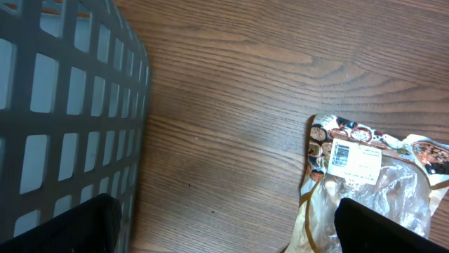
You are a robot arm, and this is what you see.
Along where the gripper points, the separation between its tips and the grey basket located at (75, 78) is 6 cm.
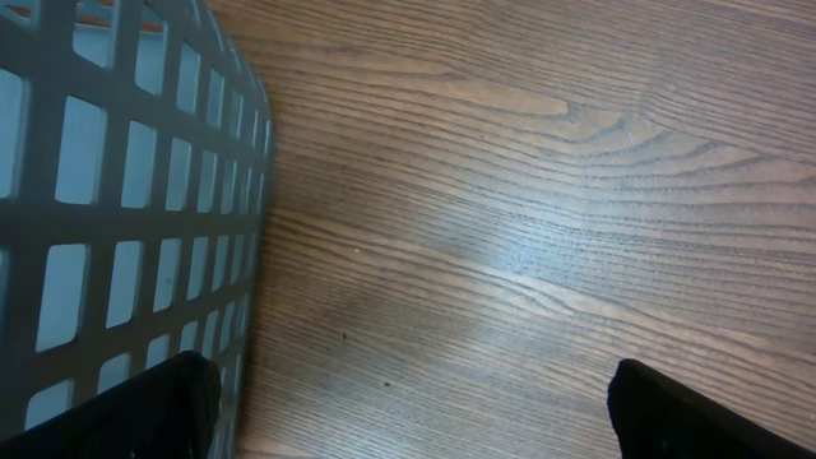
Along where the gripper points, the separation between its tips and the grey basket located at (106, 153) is 4 cm.
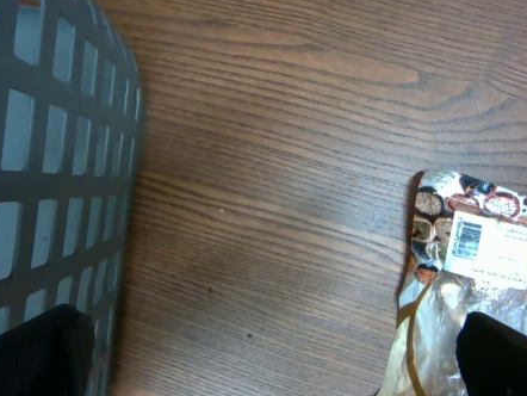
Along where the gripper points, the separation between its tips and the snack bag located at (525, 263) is 13 cm.
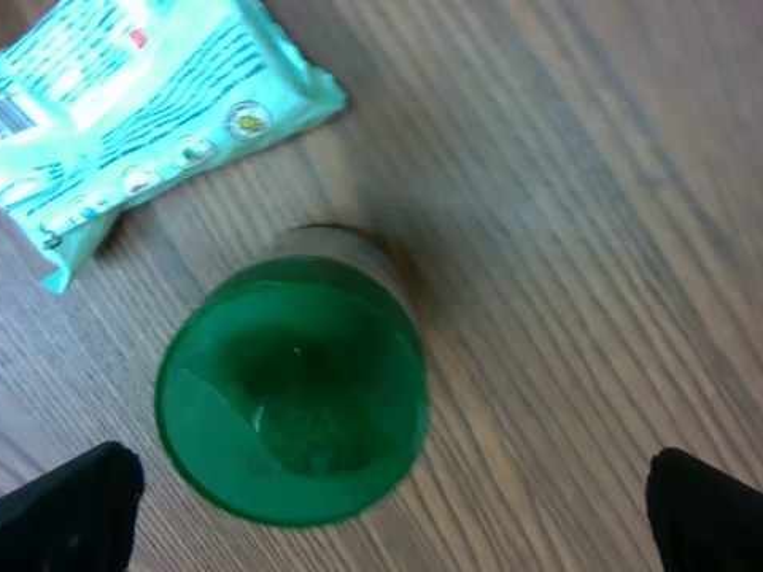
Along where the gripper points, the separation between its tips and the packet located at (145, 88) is 10 cm.
